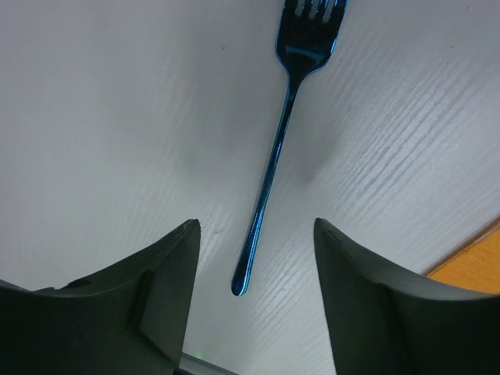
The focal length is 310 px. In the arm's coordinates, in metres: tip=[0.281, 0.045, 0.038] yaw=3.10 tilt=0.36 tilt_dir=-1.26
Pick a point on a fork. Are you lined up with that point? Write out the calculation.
Fork: pixel (309, 26)
Where the gripper would land: (262, 198)
Offset right in the image ≈ 0.018 m
Offset up in the image ≈ 0.086 m
Image right, in the arm's axes = (cos(yaw), sin(yaw)) = (cos(3.10), sin(3.10)) = (-0.999, 0.042)
Image up, in the arm's axes = (-sin(yaw), cos(yaw)) = (-0.042, -0.999)
Move = offset right × image right + offset up × image up = 0.018 × (-0.999, 0.042) + 0.086 × (-0.042, -0.999) = (-0.022, -0.085) m
Target = tip + move = (0.281, 0.045) + (-0.022, -0.085) = (0.259, -0.040) m
Length of the move = √((-0.022)² + (-0.085)²) = 0.088 m
Lined up (within 0.02 m)? 0.088 ≥ 0.02, so no
